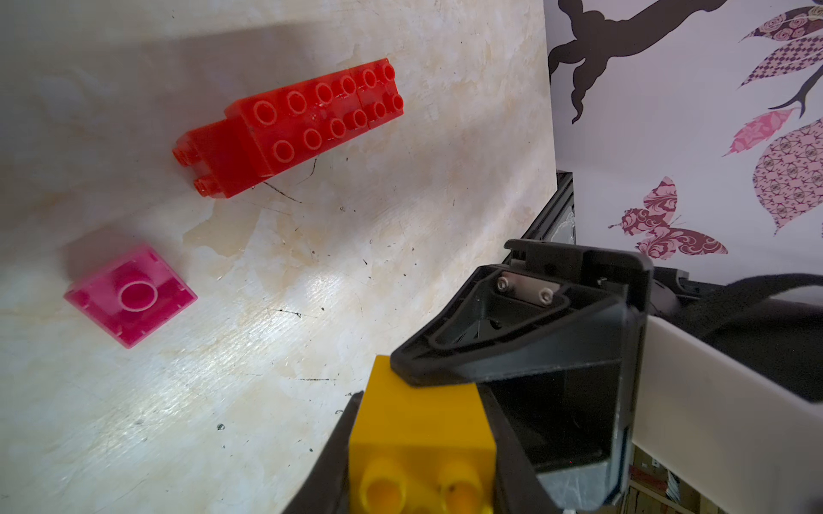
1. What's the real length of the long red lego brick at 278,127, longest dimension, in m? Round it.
0.12 m
